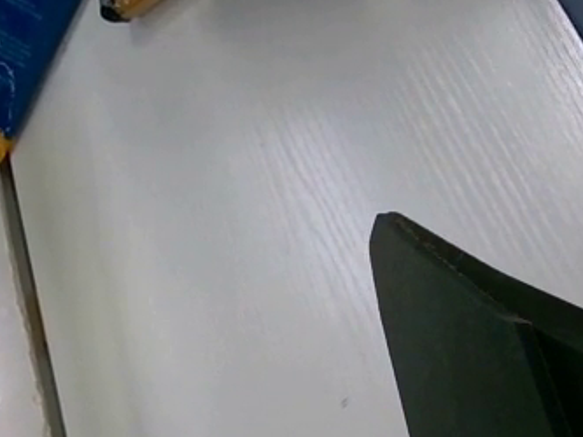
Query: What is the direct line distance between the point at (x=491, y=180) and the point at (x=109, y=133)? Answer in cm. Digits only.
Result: 24.1
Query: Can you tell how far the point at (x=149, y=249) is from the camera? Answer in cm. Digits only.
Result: 40.0
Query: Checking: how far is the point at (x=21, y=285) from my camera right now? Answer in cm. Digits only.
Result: 46.0
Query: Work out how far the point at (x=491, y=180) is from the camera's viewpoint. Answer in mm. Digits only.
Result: 298
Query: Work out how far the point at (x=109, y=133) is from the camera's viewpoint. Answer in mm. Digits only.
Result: 429
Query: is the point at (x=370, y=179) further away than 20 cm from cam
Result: yes
